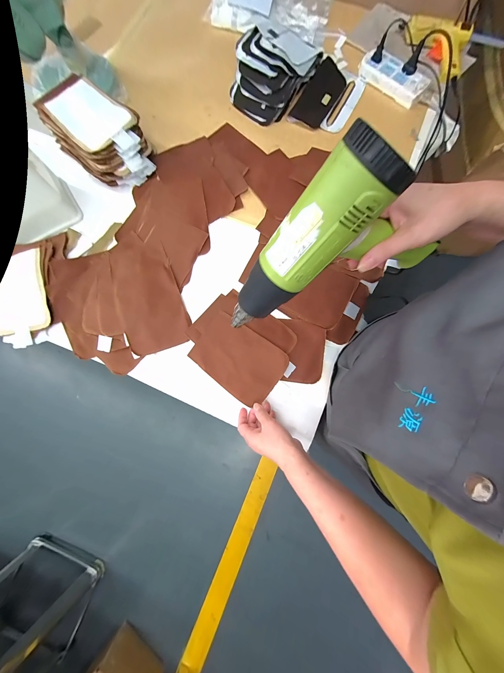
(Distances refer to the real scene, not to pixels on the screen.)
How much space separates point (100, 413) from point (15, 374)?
588 millimetres

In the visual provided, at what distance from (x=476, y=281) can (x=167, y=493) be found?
2046 millimetres

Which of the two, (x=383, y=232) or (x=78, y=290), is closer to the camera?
(x=383, y=232)

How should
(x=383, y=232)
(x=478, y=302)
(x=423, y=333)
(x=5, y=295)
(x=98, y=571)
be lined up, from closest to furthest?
(x=478, y=302) < (x=423, y=333) < (x=383, y=232) < (x=5, y=295) < (x=98, y=571)

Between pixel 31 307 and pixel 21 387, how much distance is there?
1.58 meters

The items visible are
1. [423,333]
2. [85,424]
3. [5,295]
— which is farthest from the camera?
[85,424]

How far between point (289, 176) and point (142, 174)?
14.00 inches

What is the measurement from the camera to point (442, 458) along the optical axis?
16.0 centimetres

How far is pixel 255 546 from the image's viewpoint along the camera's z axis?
3.674 feet

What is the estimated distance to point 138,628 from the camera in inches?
42.88

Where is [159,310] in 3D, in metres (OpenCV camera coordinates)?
(-0.203, -0.057, 0.520)

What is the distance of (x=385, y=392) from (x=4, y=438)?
7.177 ft

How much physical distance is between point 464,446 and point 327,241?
0.19m

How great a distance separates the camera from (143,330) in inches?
19.92

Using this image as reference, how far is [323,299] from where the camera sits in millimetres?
520

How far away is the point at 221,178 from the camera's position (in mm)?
581

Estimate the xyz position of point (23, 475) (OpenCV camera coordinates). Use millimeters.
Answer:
(-1392, 842, 1443)

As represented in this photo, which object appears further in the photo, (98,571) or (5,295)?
(98,571)

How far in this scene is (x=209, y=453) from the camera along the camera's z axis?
1.92 meters

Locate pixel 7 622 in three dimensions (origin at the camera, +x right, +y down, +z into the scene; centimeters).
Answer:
(-118.0, 138.0, 114.5)

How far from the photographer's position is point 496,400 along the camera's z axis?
0.15 metres

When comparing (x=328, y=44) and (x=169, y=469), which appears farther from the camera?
(x=169, y=469)

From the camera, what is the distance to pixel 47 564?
1.20 metres
